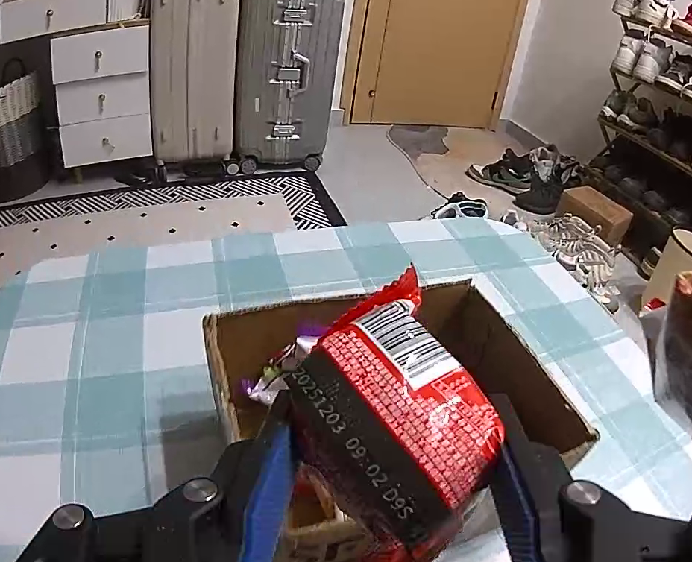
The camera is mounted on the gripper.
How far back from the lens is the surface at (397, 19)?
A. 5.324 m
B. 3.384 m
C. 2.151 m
C

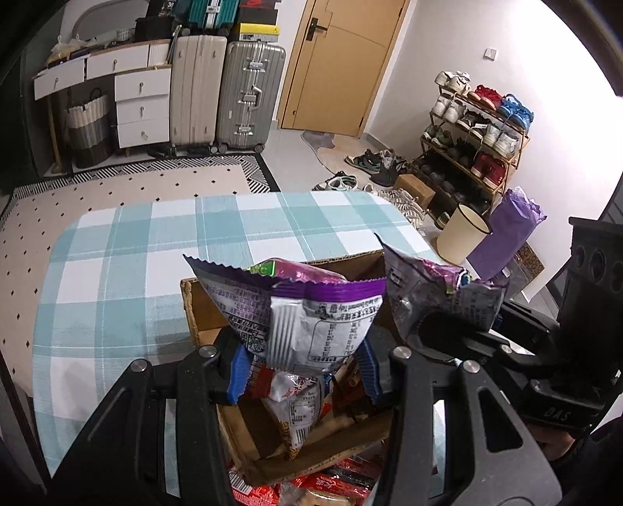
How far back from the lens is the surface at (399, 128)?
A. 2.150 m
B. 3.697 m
A

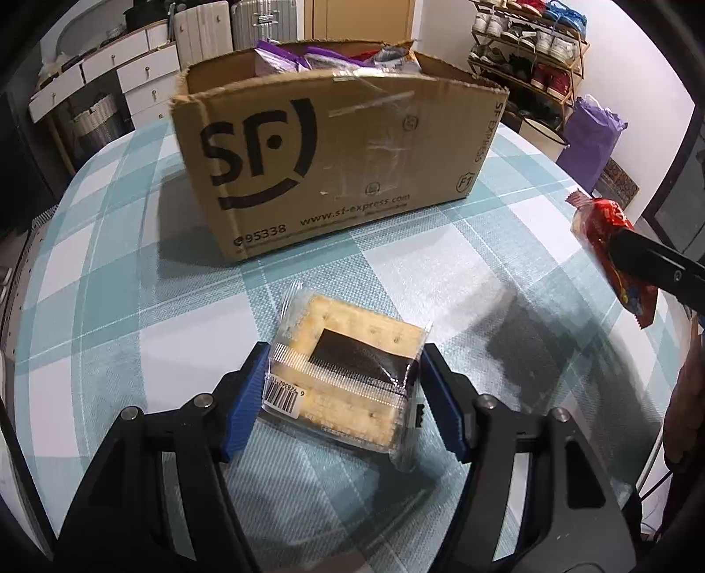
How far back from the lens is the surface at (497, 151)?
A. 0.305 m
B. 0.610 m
A

